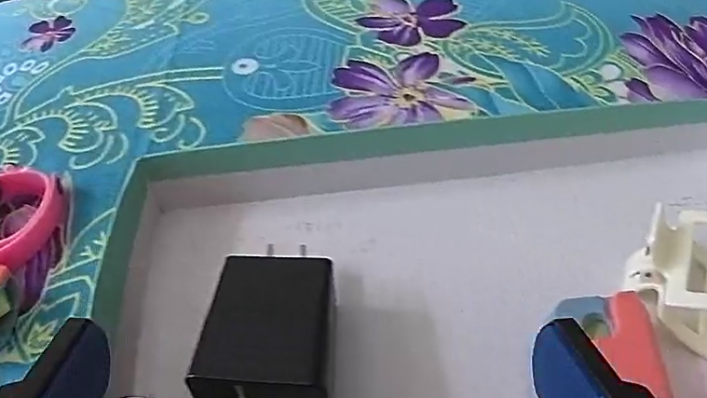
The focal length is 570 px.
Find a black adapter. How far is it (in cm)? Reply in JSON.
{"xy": [260, 366], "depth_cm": 15.6}
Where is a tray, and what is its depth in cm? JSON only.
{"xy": [456, 232], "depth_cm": 22.4}
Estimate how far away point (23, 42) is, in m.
0.359
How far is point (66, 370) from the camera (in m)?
0.089
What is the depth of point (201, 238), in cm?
23.1
